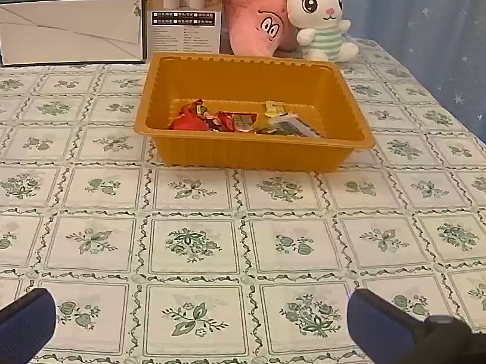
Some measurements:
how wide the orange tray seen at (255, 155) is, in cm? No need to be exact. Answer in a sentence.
The width of the orange tray seen at (255, 155) is 28 cm.
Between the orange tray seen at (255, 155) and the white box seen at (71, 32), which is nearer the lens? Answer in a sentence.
Of the white box seen at (71, 32) and the orange tray seen at (255, 155), the one in front from the camera's view is the orange tray.
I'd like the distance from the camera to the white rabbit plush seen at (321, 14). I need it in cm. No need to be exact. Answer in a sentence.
The camera sees the white rabbit plush seen at (321, 14) at a depth of 73 cm.
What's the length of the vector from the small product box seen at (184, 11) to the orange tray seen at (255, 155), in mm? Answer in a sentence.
A string stretched from the small product box seen at (184, 11) to the orange tray seen at (255, 155) would measure 366 mm.
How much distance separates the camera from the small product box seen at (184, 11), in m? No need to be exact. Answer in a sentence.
The camera sees the small product box seen at (184, 11) at a depth of 0.74 m.
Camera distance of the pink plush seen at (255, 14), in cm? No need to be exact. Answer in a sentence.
Along the camera's viewing axis, the pink plush seen at (255, 14) is 76 cm out.
